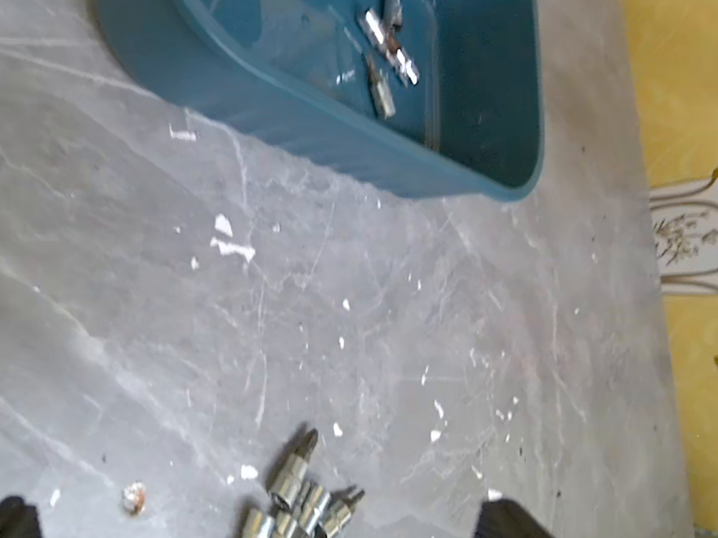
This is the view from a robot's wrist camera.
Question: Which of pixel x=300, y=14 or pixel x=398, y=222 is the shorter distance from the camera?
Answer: pixel x=300, y=14

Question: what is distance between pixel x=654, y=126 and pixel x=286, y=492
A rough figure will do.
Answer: 71 centimeters

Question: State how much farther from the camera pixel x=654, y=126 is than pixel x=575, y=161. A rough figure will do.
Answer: 22 centimeters

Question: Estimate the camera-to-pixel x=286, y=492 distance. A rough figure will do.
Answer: 23 centimeters

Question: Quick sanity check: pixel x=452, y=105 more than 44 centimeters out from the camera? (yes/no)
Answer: no

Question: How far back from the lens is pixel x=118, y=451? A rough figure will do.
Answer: 18 centimeters

